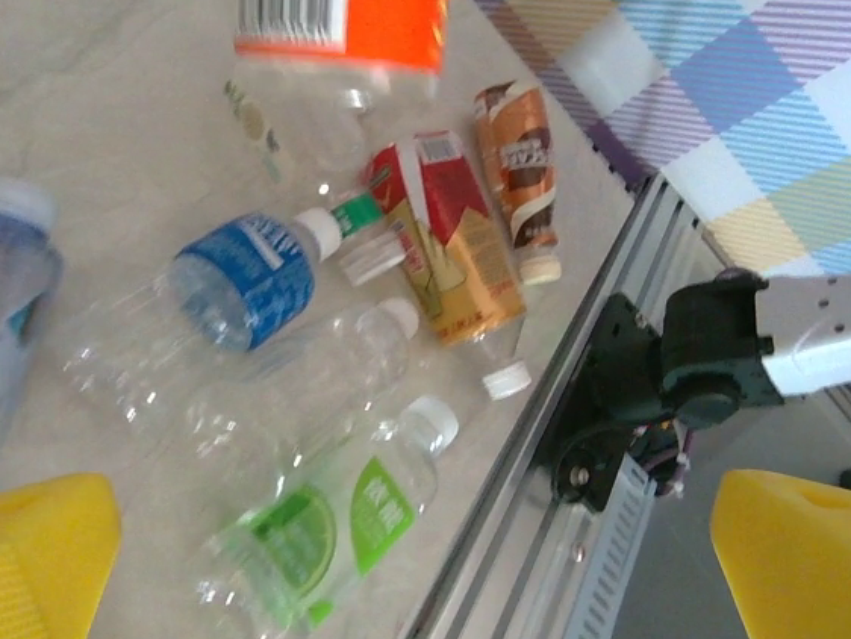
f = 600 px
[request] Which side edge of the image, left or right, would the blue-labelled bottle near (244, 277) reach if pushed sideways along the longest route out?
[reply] right
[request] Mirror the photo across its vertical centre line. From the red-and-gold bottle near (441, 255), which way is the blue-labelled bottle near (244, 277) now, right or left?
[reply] right
